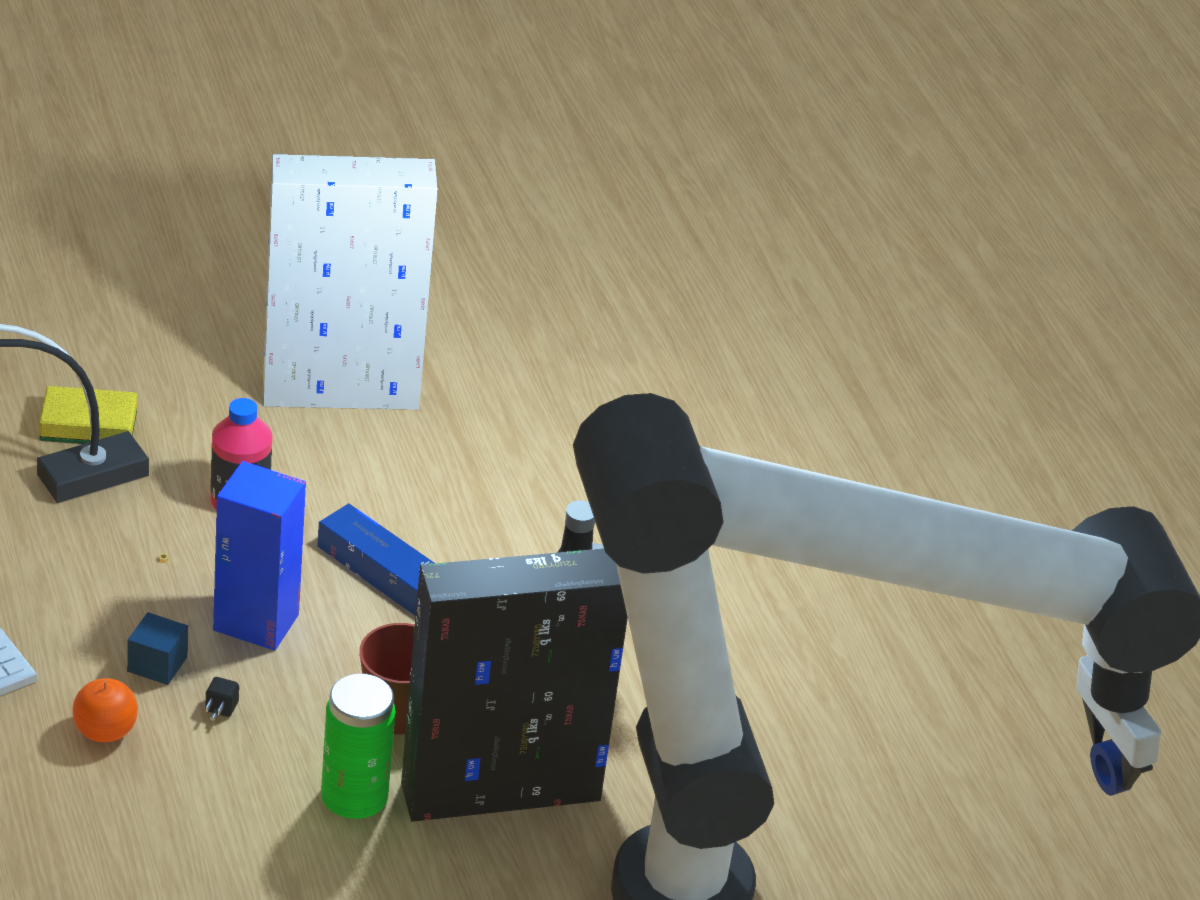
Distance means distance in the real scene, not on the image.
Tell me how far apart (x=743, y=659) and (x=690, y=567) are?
622mm

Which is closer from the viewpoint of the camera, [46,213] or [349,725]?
[349,725]

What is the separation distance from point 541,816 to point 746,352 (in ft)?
2.666

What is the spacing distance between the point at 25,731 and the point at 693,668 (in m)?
0.748

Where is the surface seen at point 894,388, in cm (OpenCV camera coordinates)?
(35.0, -7.3, 363.7)

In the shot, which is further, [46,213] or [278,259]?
[46,213]

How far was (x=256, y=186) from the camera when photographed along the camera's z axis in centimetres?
381.8

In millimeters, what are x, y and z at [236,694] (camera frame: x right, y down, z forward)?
(-369, 248, 3106)

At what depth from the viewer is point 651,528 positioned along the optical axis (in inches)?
101.44

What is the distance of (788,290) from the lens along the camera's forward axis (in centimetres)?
376.5

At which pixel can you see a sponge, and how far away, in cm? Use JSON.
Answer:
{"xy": [73, 414], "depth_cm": 340.3}

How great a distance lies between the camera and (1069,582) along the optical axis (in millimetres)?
2771

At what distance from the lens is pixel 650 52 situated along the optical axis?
4.147 meters

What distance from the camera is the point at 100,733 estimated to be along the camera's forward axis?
9.957 feet

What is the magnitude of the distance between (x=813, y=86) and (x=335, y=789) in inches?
59.01

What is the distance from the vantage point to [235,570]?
10.296ft

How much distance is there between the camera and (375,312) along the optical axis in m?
3.418

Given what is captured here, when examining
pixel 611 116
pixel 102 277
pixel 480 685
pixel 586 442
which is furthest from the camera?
pixel 611 116
